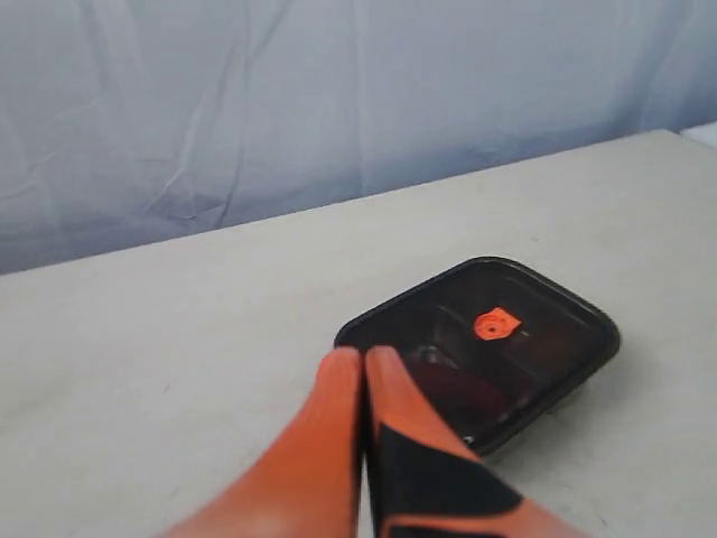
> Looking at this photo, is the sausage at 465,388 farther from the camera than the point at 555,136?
no
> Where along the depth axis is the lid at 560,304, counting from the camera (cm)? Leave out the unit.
51.6
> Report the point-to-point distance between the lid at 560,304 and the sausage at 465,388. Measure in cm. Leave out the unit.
13.1
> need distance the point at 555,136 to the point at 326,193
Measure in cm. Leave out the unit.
41.6
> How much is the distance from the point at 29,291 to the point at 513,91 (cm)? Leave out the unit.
70.1
